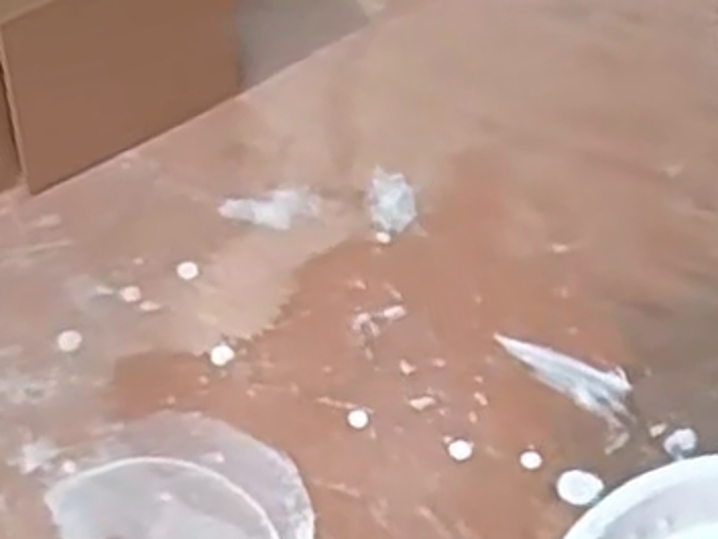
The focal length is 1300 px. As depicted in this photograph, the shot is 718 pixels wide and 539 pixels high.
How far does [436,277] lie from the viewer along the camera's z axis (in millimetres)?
554

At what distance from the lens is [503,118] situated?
604 millimetres

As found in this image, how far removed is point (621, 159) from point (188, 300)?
0.672 feet

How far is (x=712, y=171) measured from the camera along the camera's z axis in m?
0.596

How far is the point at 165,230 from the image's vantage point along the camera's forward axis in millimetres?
558

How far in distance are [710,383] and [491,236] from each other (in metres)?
0.105

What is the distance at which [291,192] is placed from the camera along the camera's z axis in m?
0.574

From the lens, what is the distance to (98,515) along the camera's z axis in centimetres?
48.5

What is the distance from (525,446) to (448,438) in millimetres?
30

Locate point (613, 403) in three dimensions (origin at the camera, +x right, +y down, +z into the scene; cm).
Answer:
(9.9, 5.3, 53.3)

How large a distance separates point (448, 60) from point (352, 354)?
164mm

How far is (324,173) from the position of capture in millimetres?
581

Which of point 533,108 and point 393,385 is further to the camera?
point 533,108

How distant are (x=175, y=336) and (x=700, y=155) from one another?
9.76 inches

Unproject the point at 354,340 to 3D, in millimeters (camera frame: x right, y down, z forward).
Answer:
(-3, 29, 537)

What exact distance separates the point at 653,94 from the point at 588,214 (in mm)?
77

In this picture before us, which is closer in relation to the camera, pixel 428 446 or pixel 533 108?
pixel 428 446

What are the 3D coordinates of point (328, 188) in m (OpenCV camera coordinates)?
(-0.014, -0.036, 0.577)

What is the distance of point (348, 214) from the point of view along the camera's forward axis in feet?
1.868

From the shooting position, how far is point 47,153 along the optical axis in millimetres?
539
